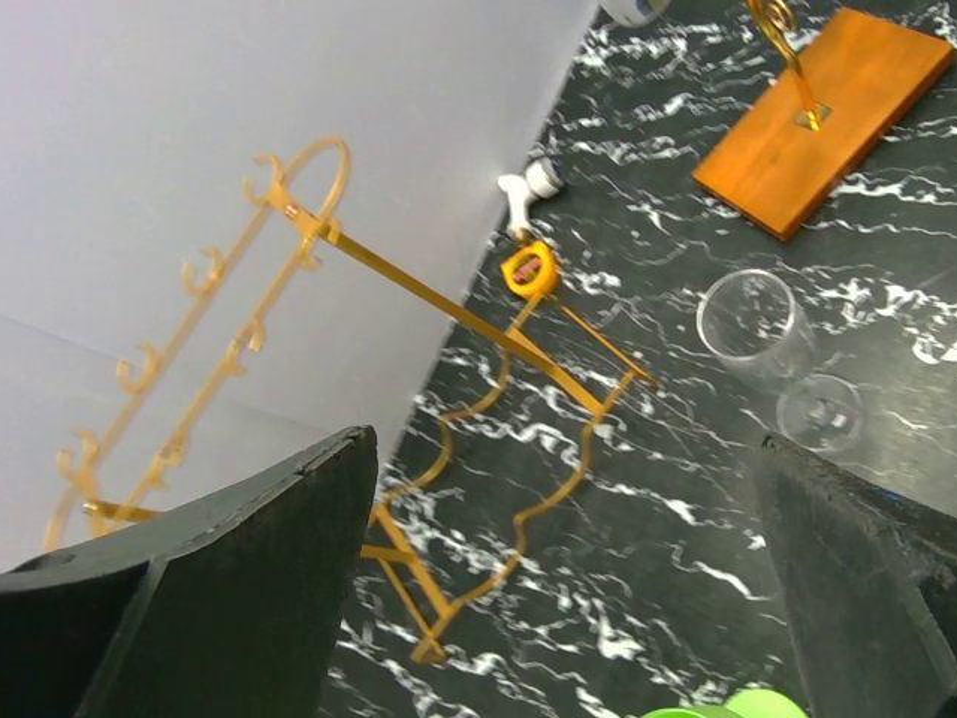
**Question:** How wide do my fingers need to spread to hold the tape measure at (x=533, y=272)?
**Answer:** 0.060 meters

